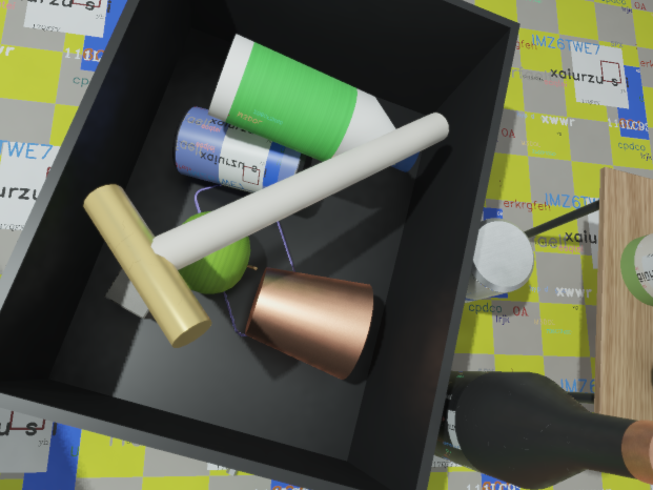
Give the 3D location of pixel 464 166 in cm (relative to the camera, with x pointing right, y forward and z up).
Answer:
(11.8, 45.3, 6.7)

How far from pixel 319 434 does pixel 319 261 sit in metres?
0.17

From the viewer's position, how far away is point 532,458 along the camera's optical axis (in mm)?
321

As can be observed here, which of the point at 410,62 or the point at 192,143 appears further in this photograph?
the point at 410,62

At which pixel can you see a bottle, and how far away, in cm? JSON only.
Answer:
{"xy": [297, 104], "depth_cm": 41.1}

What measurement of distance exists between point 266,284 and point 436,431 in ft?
0.59

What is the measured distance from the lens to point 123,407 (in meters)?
0.41

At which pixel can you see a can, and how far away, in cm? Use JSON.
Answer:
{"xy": [231, 154], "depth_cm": 47.2}

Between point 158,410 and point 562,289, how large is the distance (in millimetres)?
450

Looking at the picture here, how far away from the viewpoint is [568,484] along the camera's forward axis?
0.55 m

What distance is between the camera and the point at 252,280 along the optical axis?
514 millimetres

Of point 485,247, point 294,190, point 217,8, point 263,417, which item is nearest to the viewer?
point 294,190

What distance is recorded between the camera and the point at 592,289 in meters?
0.61

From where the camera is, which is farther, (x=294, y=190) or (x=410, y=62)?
(x=410, y=62)

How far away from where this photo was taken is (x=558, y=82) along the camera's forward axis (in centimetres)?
66.7

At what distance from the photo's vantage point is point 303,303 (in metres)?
0.44

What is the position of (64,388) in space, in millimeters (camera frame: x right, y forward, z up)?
(-214, 424, -117)

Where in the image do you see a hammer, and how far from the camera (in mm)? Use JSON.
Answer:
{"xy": [233, 223], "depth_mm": 343}

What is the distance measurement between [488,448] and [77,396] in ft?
0.98

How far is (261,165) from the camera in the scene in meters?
0.47

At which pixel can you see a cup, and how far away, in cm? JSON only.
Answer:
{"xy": [312, 319], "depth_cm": 44.1}
